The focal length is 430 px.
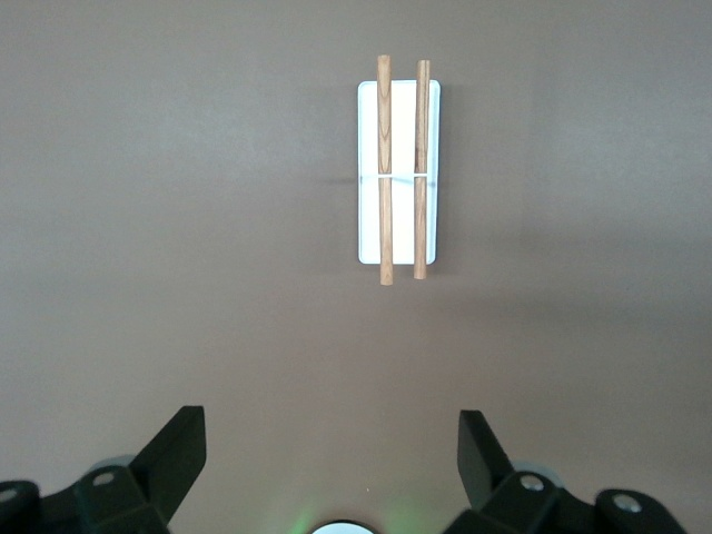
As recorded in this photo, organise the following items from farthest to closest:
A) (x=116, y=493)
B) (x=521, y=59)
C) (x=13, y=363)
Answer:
1. (x=13, y=363)
2. (x=521, y=59)
3. (x=116, y=493)

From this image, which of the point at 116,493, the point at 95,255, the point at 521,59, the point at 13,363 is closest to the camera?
the point at 116,493

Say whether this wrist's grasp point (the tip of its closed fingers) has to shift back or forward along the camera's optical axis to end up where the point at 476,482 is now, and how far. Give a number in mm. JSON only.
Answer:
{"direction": "back", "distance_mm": 36}

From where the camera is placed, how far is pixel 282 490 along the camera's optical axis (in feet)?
2.278

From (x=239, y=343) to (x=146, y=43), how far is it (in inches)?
16.97

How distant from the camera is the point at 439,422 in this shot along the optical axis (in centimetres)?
65.0

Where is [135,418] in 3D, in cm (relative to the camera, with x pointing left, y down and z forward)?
(36.0, 23.6, 68.6)

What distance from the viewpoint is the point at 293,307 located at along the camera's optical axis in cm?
63.0

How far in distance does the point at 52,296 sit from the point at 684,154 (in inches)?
35.94

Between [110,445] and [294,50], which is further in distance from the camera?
[110,445]

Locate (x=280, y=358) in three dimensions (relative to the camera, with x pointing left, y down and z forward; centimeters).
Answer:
(11.8, 13.1, 64.8)

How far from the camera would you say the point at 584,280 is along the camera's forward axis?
0.592 m

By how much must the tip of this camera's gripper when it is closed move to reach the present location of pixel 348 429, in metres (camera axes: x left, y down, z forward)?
(0.006, 0.182, 0.500)

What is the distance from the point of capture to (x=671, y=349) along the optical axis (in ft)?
1.976

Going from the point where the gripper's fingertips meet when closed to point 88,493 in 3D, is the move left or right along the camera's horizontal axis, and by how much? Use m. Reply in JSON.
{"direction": "left", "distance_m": 0.054}

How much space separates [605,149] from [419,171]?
26.3 cm

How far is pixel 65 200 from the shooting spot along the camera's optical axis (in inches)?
24.43

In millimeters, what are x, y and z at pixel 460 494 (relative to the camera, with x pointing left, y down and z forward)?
(-158, 350, 673)

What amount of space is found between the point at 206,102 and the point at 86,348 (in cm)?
42.1

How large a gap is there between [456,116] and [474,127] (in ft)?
0.090

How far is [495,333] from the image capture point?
616 mm

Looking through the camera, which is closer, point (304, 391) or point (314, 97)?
point (314, 97)

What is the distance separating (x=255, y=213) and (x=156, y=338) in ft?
0.827

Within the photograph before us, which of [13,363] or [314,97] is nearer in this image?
[314,97]

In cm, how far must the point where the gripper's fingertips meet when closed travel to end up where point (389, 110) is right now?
36.6

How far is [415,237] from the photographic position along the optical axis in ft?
1.679

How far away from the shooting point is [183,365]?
0.661m
